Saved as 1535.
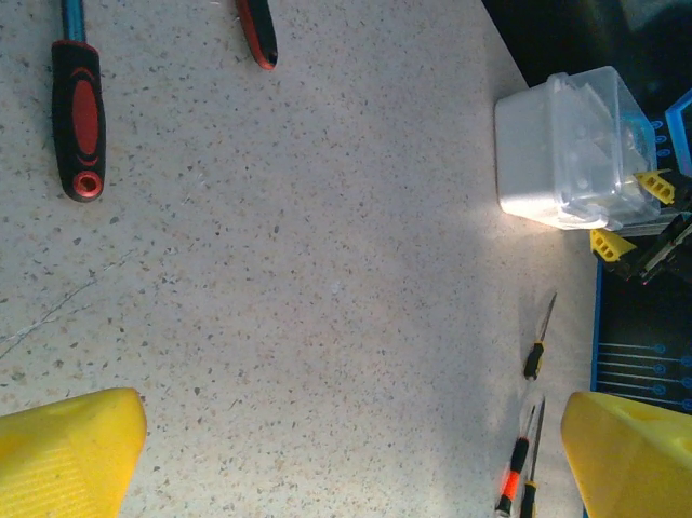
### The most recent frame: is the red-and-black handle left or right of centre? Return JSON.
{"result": "left"}

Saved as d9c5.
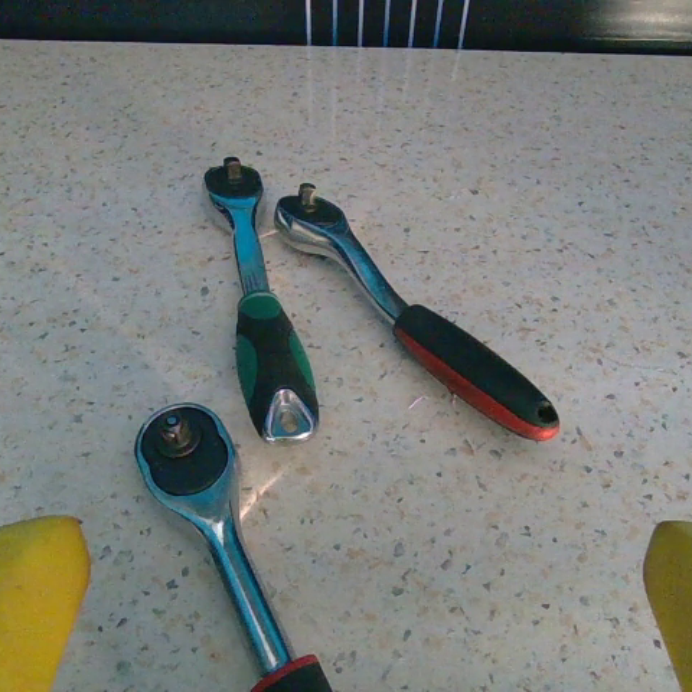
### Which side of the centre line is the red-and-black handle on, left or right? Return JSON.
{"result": "right"}

